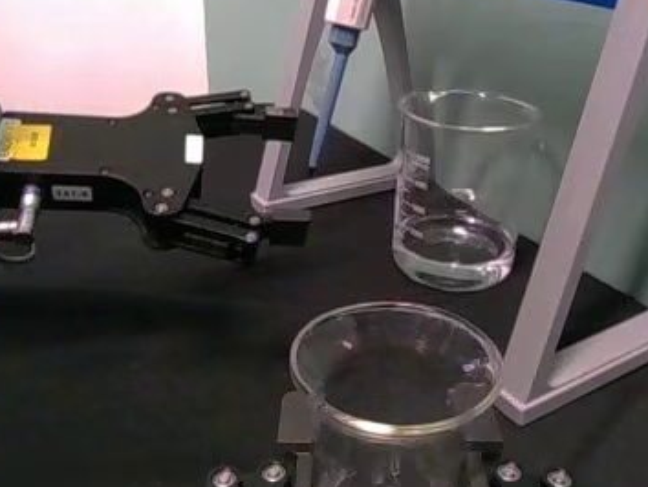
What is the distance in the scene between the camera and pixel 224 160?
2.255 ft

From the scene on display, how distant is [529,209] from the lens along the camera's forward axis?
0.552 m

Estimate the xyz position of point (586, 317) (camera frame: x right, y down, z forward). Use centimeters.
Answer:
(16.8, 4.7, 45.9)

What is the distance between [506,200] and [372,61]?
0.276 metres

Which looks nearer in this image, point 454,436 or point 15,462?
point 454,436

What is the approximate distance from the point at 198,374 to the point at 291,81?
23.4cm

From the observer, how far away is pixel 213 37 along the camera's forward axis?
3.339ft

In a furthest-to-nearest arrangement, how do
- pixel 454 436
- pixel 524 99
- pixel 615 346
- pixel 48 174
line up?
1. pixel 524 99
2. pixel 615 346
3. pixel 48 174
4. pixel 454 436

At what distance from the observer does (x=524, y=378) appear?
14.41 inches

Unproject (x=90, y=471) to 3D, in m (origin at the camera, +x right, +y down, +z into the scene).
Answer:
(-0.105, 0.102, 0.336)

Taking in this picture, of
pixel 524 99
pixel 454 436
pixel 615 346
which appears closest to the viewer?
pixel 454 436

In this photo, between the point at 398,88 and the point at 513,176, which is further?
the point at 398,88

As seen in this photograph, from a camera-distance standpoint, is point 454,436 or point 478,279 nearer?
point 454,436

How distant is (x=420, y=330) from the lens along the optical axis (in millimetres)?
165

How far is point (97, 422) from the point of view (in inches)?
14.38

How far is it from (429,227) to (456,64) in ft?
0.619

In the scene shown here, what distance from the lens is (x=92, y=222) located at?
562 mm

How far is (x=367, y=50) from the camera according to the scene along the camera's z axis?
69.5cm

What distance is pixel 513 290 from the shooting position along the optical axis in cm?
48.9

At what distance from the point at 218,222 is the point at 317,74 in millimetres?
299

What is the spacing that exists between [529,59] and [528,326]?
24.3 cm

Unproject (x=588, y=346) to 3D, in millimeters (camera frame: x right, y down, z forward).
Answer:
(150, 58, 407)

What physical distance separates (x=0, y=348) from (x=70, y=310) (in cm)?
4.7
